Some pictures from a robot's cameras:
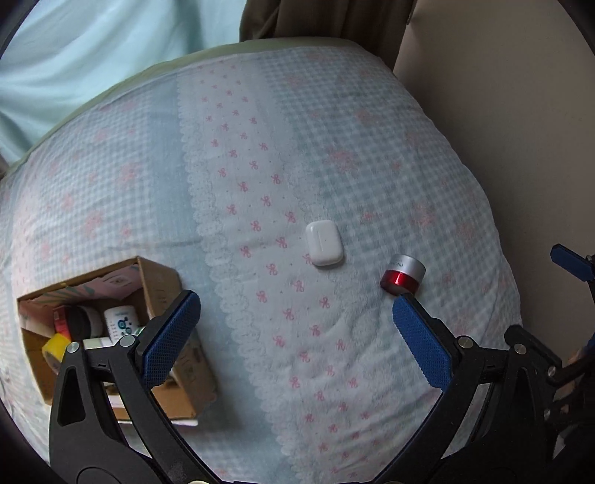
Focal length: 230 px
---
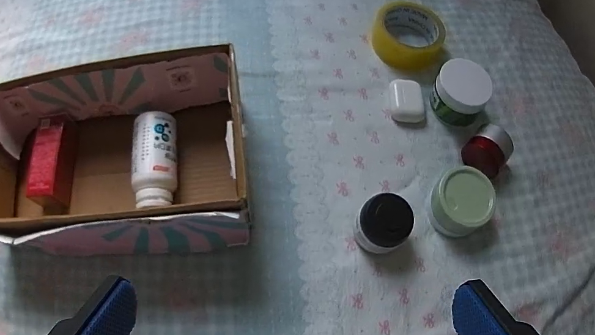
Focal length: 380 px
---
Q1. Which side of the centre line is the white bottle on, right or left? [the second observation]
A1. left

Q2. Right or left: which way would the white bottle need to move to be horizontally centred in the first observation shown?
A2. right

